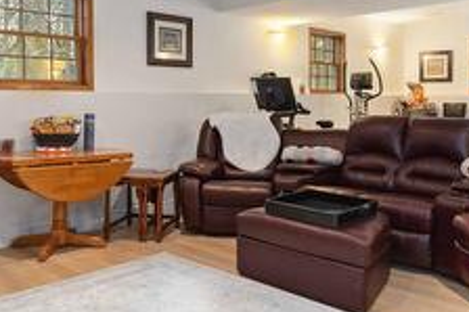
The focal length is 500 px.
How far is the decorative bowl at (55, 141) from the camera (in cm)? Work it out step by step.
Edges: (32, 140), (78, 140)
Physical size ≈ 34.3 cm
Size in the image = 78 - 32 = 46 px
Distance = focal length · physical size / size in the image = 500 · 34.3 / 46 = 372.8 cm
